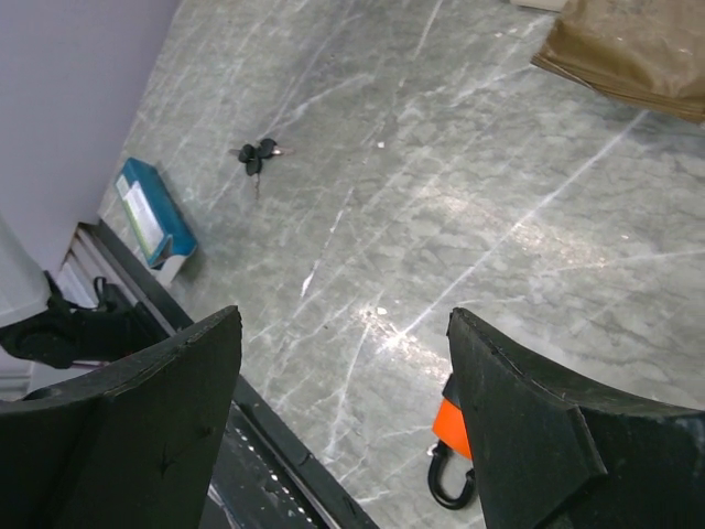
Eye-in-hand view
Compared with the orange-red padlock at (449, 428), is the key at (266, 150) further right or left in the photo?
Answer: Left.
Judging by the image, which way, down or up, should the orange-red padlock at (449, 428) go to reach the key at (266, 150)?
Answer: Up.
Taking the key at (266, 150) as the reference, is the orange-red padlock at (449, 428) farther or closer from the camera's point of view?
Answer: Closer.
